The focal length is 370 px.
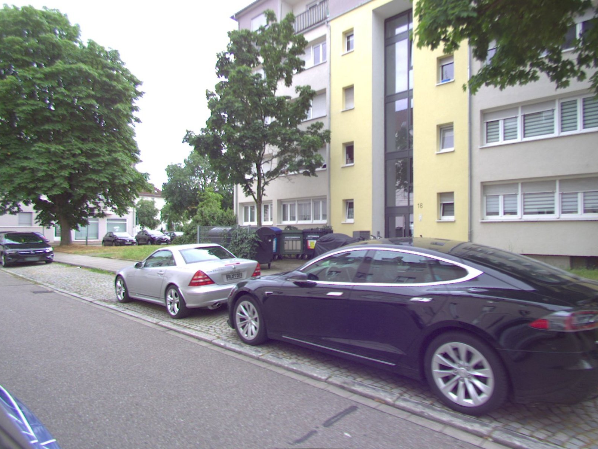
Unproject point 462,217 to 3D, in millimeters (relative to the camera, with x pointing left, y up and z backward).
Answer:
(-6469, 273, -14440)

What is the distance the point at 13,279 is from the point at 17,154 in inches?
665

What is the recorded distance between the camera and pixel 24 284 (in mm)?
11649

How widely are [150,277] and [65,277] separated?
25.4 ft

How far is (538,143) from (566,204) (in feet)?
7.31

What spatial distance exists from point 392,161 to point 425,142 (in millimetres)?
3333

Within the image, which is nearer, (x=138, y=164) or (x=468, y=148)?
(x=468, y=148)

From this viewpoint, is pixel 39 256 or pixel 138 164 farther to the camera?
pixel 138 164

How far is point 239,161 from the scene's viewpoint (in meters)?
16.1

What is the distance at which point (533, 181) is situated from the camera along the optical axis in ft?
42.6

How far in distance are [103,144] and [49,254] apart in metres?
12.7

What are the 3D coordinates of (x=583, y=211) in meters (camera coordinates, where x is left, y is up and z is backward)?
(-9.43, 0.42, -12.00)

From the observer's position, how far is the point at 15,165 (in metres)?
28.7

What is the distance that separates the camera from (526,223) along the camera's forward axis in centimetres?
1288

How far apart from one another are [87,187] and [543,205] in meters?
26.0

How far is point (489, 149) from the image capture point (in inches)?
542

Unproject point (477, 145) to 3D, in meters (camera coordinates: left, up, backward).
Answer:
(-6.87, 2.95, -14.02)

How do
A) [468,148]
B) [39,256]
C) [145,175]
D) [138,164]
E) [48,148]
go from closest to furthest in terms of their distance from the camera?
[468,148]
[39,256]
[48,148]
[145,175]
[138,164]

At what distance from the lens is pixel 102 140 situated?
26735mm

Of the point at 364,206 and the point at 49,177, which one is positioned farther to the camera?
the point at 49,177

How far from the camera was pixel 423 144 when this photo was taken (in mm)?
15584

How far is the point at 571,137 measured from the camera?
39.3 ft

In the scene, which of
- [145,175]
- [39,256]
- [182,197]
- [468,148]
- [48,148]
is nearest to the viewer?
[468,148]
